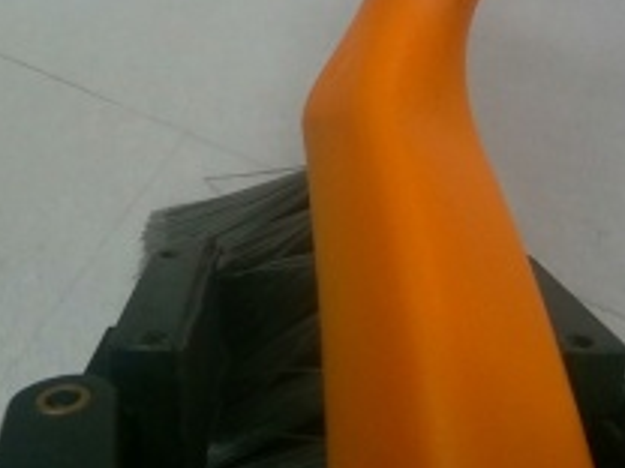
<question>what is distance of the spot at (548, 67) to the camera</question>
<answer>about 14.5cm</answer>
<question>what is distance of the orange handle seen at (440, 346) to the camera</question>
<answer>about 7.0cm</answer>
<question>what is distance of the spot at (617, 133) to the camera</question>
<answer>about 13.4cm</answer>
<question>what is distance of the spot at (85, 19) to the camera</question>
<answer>about 18.2cm</answer>
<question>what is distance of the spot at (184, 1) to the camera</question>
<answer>about 17.7cm</answer>
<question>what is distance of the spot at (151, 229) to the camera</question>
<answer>about 14.4cm</answer>
